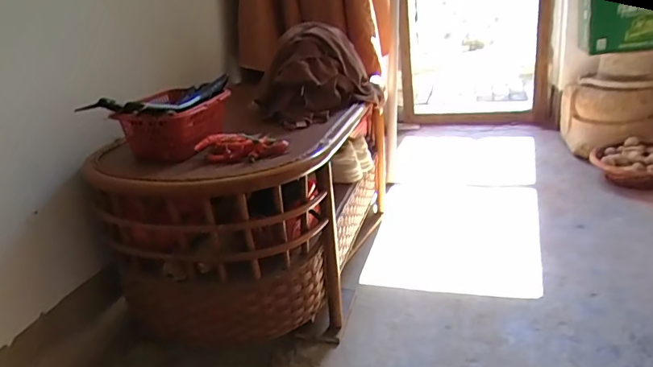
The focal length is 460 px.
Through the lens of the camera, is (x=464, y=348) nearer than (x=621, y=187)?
Yes

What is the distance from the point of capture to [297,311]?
3.428 feet

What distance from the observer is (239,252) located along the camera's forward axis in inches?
37.34

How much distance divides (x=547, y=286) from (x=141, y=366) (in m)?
1.12

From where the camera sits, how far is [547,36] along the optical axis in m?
2.35

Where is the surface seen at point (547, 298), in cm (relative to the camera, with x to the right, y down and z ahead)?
(61.1, 31.7, 126.8)

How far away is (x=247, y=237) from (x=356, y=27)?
1.36 m

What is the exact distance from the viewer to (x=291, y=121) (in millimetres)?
1242

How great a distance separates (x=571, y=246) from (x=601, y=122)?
0.84 metres

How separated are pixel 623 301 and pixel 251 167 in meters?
1.04

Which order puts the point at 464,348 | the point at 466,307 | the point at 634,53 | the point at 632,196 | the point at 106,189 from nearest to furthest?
the point at 106,189, the point at 464,348, the point at 466,307, the point at 632,196, the point at 634,53

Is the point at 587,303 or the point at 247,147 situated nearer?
the point at 247,147

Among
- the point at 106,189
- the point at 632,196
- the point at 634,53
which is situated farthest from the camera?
the point at 634,53

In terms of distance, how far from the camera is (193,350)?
1.18m

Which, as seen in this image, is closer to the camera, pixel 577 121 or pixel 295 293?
pixel 295 293

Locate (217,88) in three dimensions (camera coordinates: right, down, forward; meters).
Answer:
(-0.293, -0.257, 1.234)

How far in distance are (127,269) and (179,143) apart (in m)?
0.31

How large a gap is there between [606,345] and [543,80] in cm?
172.2

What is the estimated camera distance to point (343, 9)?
195.8 centimetres

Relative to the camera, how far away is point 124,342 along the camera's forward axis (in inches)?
45.77

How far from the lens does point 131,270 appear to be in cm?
104.8

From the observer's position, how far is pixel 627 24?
6.040ft

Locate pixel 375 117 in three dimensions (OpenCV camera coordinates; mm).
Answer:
(188, -253, 1773)
